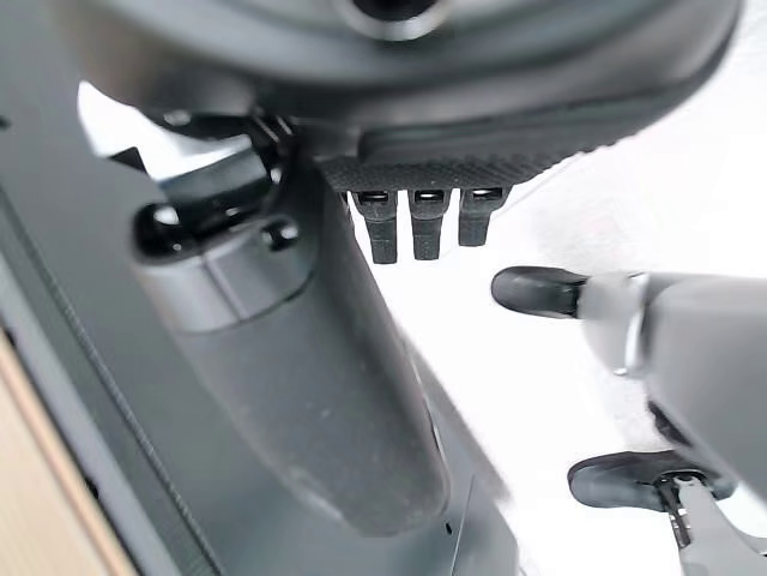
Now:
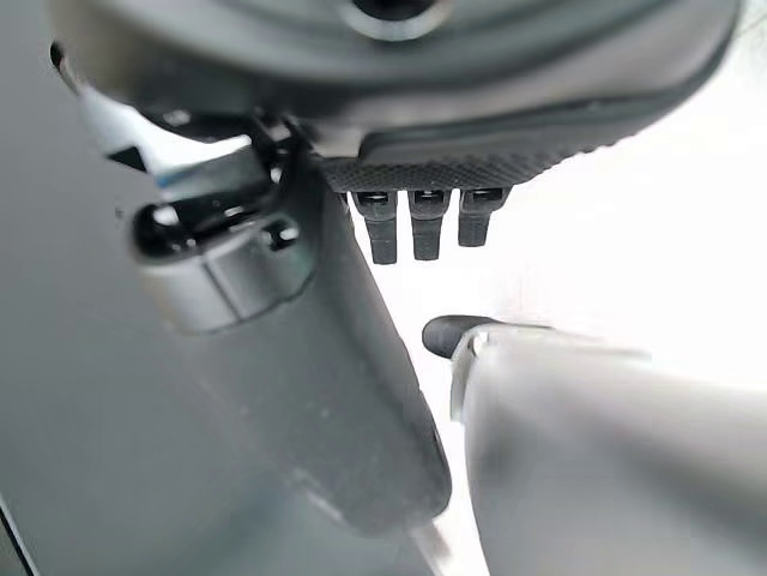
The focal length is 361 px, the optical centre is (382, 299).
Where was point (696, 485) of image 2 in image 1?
out of view
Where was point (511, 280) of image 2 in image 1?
[580, 220]
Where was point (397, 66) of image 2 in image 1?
on the gripper
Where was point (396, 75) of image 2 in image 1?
on the gripper
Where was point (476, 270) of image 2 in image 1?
[542, 211]
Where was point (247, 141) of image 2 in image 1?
on the gripper
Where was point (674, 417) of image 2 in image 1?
out of view
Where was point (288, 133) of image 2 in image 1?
on the gripper
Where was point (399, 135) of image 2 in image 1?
on the gripper
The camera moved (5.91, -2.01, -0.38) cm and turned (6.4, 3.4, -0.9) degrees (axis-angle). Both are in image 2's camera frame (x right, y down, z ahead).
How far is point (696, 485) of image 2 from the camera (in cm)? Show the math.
Same point in image 1: out of view, so can't triangulate
Depth by eye ~ 10.6 cm
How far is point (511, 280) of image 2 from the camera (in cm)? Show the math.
Same point in image 1: (580, 220)
Lens distortion: small
Without the rotation = (580, 220) rotated by (-6.4, -3.4, 0.9) degrees = (551, 266)
Disparity in x = 551 - 511 = 40 px
Pixels from centre = 551 - 382 = 169 px
Depth = (focal length * move right - pixels from centre * move ahead) / disparity = (361 * 5.91 - 169 * (-0.38)) / 40 = (2133.51 - (-64.22)) / 40 = 2197.73 / 40 = 54.9 cm
